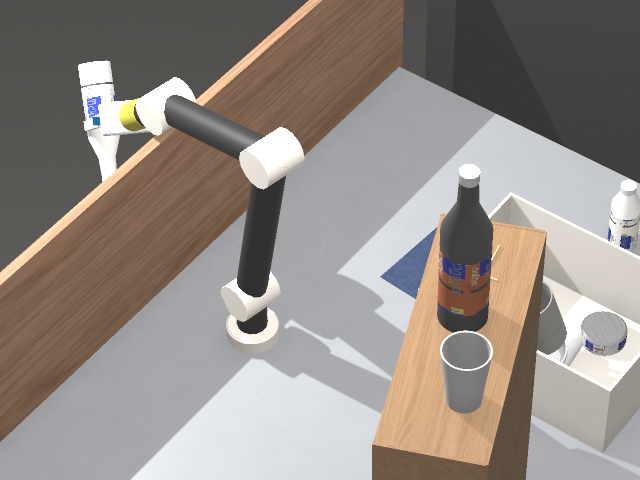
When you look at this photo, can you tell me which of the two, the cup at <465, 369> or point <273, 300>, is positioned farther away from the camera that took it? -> Point <273, 300>
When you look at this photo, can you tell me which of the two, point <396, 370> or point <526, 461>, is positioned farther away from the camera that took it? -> Point <526, 461>
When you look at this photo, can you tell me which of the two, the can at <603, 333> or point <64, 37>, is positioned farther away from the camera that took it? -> Point <64, 37>
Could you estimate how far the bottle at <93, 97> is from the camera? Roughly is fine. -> 420 centimeters
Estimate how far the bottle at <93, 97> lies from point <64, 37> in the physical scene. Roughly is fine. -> 181 centimeters
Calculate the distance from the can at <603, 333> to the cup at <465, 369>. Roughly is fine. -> 103 centimeters
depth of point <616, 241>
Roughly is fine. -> 431 centimeters
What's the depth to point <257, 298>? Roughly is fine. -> 409 centimeters
